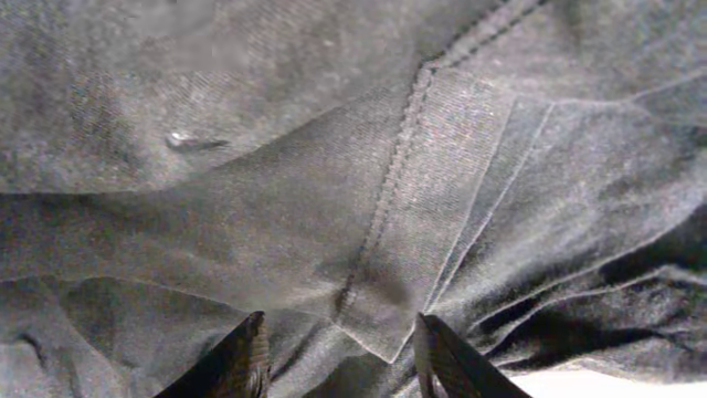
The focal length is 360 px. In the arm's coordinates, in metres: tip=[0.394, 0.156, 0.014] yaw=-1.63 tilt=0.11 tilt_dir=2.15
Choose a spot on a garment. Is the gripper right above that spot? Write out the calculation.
Garment: at (343, 165)
Spot straight below the gripper: (356, 275)
Error right in the image ≈ -0.003 m
Error up in the image ≈ 0.037 m
Image right, in the arm's axes = (cos(yaw), sin(yaw)) = (cos(-1.63), sin(-1.63)) = (-0.059, -0.998)
Image up, in the arm's axes = (-sin(yaw), cos(yaw)) = (0.998, -0.059)
Move = error right × image right + error up × image up = -0.003 × (-0.059, -0.998) + 0.037 × (0.998, -0.059) = (0.037, 0.001) m
Goal = tip + move = (0.394, 0.156) + (0.037, 0.001) = (0.431, 0.157) m
Distance to move = √(0.037² + 0.001²) = 0.037 m
Lined up (within 0.02 m)? 0.037 ≥ 0.02, so no
